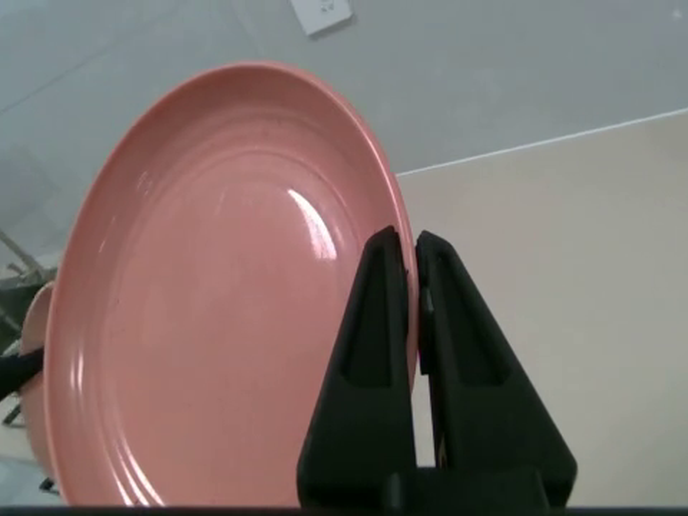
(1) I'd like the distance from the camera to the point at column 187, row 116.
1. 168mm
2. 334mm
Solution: 1. 168mm
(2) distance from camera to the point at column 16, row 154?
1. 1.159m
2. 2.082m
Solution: 1. 1.159m
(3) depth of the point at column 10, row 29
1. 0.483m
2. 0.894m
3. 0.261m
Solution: 2. 0.894m
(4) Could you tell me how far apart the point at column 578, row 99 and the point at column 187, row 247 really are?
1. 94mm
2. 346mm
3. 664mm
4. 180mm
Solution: 3. 664mm
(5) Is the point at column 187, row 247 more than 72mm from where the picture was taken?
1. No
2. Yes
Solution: 2. Yes
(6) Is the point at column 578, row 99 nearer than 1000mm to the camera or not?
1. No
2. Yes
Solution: 2. Yes
